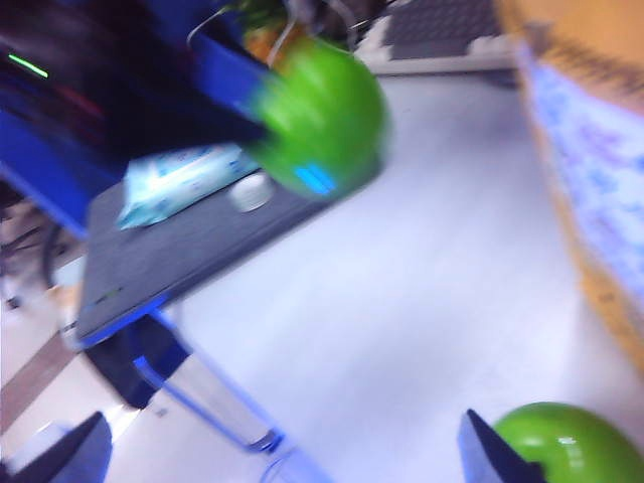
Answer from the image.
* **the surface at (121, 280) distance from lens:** 0.570 m
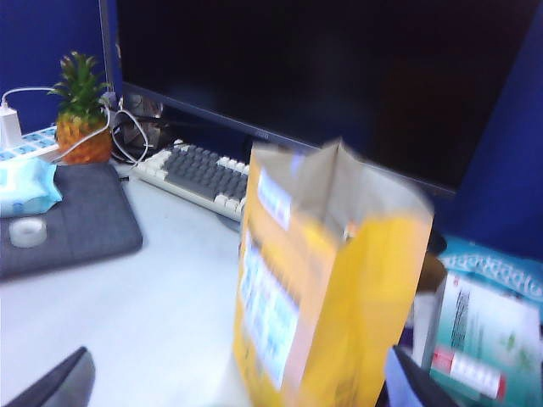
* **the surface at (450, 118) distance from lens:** 0.499 m
